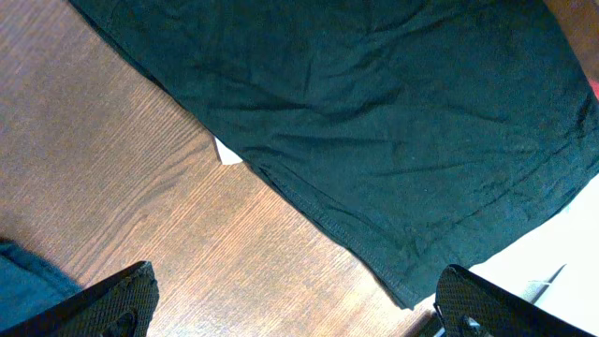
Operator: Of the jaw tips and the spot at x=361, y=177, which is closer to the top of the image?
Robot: The spot at x=361, y=177
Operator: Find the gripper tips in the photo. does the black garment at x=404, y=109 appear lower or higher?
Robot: Higher
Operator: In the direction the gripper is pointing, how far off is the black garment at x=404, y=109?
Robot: 23.2cm
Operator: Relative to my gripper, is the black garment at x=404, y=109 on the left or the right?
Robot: Right
